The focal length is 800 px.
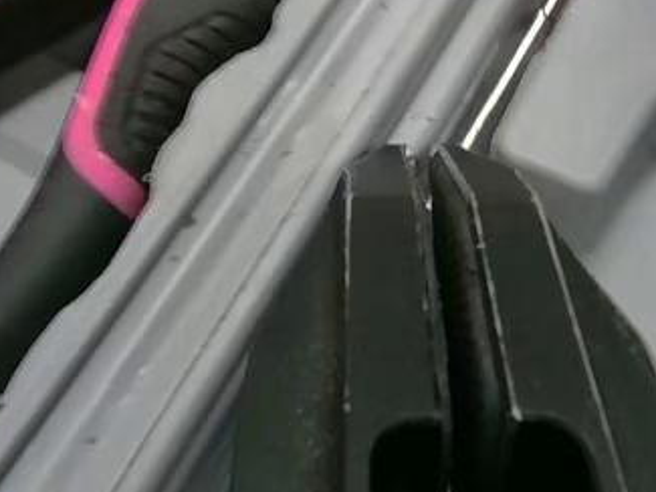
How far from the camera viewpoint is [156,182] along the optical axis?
0.103 meters

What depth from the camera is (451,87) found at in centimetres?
11.0

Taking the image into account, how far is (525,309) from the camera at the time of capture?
6.5 centimetres

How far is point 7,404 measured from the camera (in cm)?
9.5

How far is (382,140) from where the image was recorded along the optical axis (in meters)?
0.106

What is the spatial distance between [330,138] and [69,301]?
38mm

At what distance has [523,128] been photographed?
0.339ft

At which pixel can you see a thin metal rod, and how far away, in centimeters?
(533, 35), 11.4 centimeters

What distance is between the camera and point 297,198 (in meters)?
0.100

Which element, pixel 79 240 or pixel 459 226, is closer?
pixel 459 226

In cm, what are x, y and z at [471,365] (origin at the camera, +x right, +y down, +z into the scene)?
(1.2, 1.0, 6.3)

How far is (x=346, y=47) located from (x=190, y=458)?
0.190 feet

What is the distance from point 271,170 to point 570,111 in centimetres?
4.1

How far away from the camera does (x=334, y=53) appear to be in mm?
110

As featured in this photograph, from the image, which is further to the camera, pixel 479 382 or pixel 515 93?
pixel 515 93

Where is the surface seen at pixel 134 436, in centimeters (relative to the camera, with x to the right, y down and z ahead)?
(-2.2, 2.1, 9.3)
